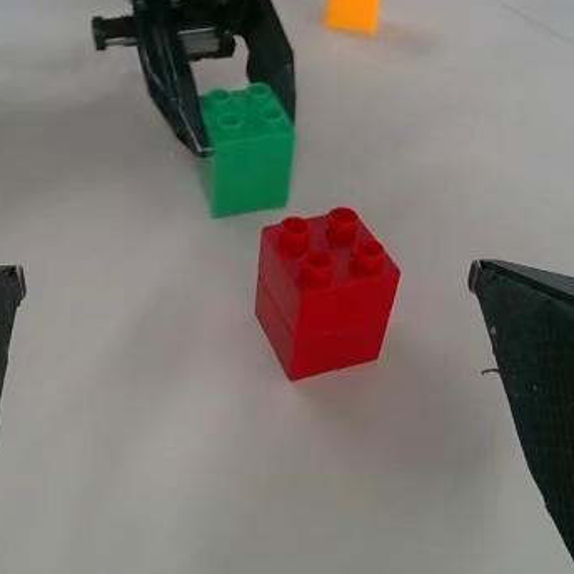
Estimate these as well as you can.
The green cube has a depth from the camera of 0.256 meters.
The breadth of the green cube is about 0.031 meters.
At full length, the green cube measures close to 0.049 meters.
